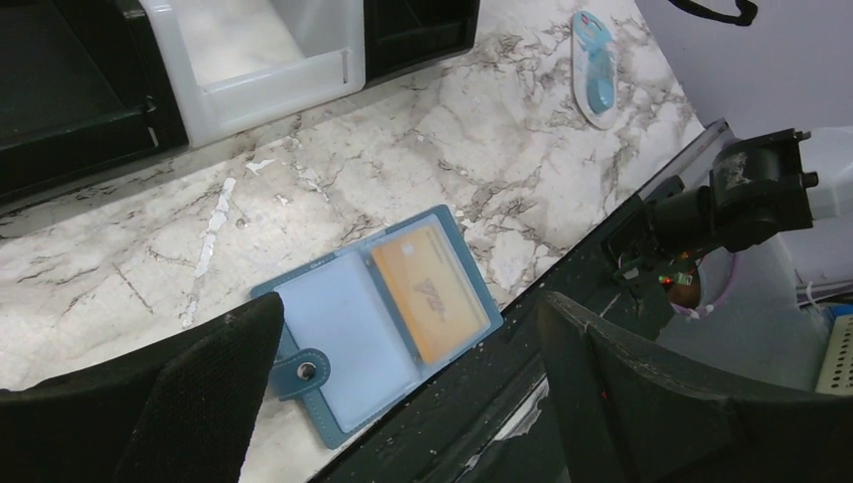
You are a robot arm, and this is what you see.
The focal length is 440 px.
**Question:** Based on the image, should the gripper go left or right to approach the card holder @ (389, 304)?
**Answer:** left

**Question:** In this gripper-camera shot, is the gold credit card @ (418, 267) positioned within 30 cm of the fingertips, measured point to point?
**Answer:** yes

